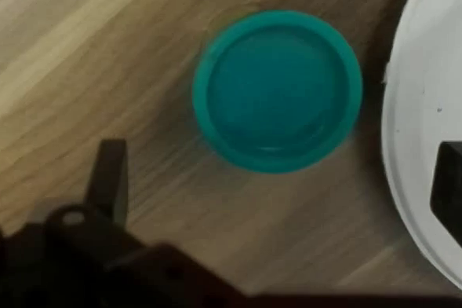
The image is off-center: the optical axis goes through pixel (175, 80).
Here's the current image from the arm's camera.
Operator: How many meters is the teal lid from the camera along each axis? The axes are x right, y down, z forward; give signed x, y, z.
Robot: (0.031, 0.000, 0.173)
